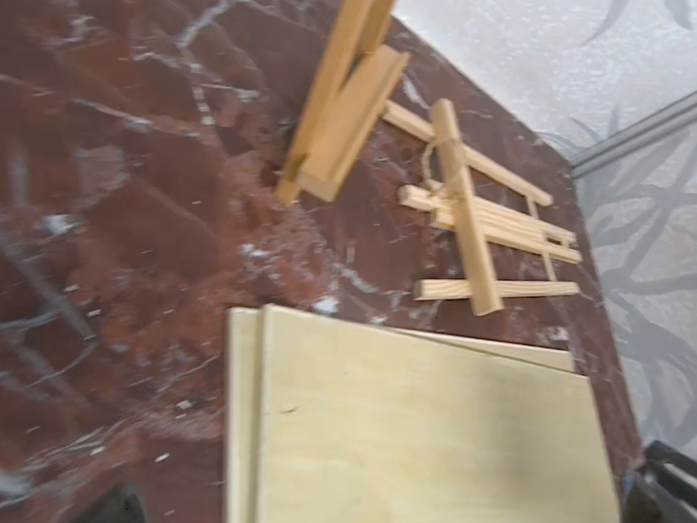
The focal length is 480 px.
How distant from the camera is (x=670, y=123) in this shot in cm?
76.5

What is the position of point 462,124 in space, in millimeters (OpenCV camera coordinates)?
(148, -166, 597)

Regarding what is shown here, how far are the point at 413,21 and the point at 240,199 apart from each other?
41.7 cm

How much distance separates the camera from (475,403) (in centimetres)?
41.7

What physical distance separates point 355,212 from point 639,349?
0.608 meters

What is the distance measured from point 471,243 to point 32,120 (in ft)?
1.172

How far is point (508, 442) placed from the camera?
16.99 inches

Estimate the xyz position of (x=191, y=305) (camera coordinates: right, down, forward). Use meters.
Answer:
(-0.091, 0.023, 0.289)

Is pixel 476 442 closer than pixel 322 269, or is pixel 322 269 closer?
pixel 322 269

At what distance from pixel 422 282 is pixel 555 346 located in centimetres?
26.3

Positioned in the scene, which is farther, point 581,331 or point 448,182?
point 581,331

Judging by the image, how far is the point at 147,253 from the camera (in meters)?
0.282

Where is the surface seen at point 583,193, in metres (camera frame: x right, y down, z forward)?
(0.458, -0.125, 0.887)

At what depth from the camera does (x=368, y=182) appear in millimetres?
435

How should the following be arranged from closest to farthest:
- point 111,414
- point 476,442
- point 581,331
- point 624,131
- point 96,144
point 111,414 → point 96,144 → point 476,442 → point 581,331 → point 624,131

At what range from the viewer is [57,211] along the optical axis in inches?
10.14

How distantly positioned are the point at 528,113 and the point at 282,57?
1.720 ft

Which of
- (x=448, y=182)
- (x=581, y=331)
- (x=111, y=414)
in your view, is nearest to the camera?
(x=111, y=414)

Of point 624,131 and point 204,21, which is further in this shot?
point 624,131

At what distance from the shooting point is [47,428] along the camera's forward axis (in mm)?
228

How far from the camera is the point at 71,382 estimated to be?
239mm

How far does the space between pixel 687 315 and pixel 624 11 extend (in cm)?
43.8

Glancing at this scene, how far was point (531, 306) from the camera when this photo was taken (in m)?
0.568
